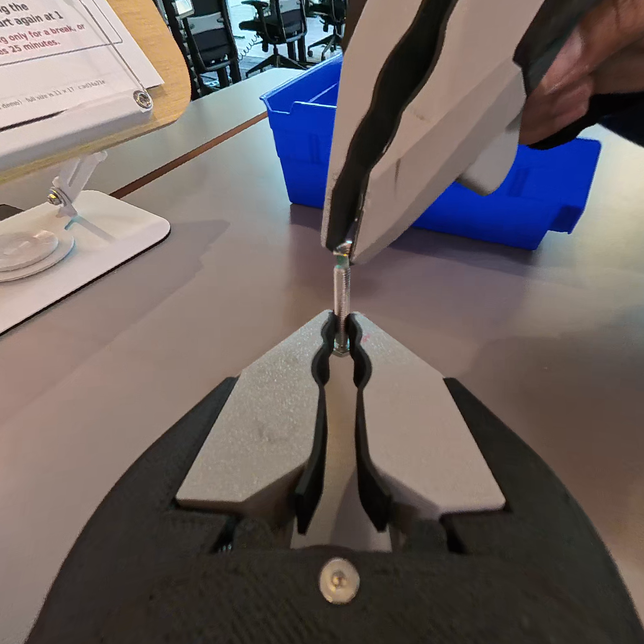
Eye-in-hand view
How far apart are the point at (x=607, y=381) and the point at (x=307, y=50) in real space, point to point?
They're about 5153 mm apart.
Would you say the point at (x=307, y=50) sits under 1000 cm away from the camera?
Yep
